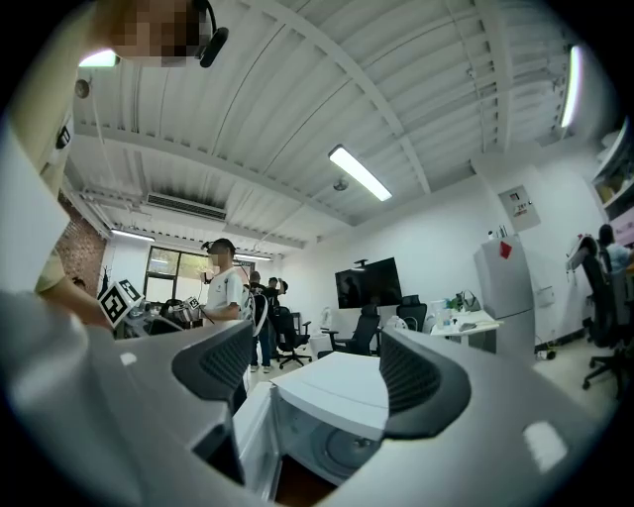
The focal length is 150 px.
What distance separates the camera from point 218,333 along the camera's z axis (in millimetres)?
57

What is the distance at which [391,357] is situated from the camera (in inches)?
2.58
